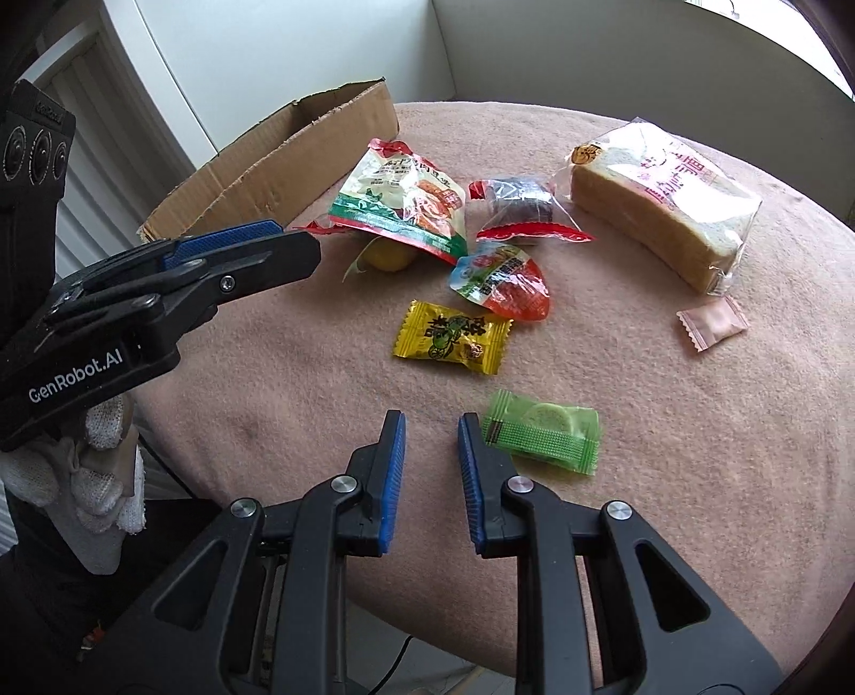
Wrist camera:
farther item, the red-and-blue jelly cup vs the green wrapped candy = red-and-blue jelly cup
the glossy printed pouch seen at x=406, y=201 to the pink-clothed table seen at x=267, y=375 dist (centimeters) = 12.0
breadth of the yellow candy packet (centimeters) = 2.4
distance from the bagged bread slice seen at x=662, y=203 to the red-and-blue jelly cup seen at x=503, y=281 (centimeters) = 9.7
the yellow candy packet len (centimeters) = 4.8
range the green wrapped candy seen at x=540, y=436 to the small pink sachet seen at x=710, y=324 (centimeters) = 10.3
